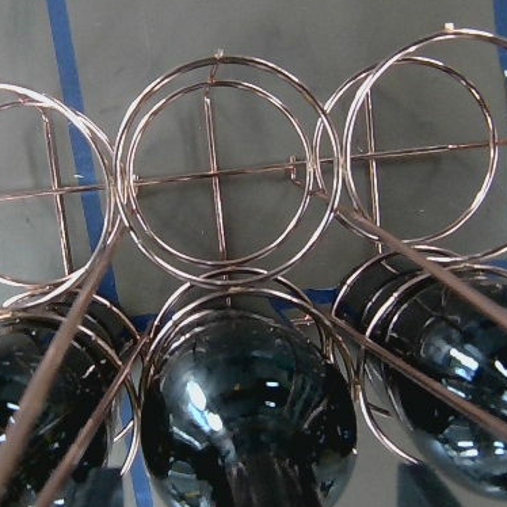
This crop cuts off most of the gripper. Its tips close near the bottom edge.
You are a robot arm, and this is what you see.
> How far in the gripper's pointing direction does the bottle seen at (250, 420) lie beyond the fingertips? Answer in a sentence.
Along the gripper's pointing direction, the bottle seen at (250, 420) lies ahead of the fingertips by 2cm.
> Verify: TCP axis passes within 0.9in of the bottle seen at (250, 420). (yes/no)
Yes
